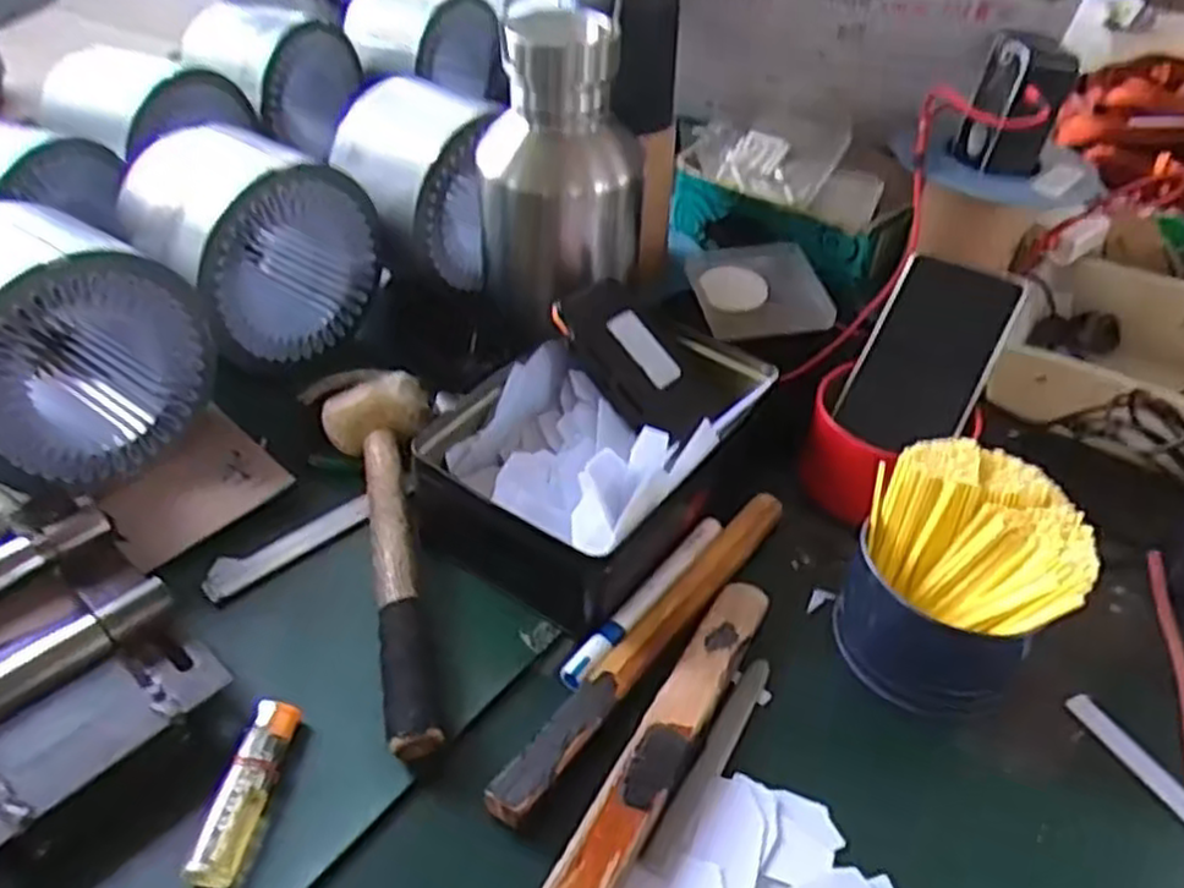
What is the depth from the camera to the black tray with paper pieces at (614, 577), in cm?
54.5
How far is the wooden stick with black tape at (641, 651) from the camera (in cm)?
47.5
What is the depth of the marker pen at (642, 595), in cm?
49.6
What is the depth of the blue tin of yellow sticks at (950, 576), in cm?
44.9
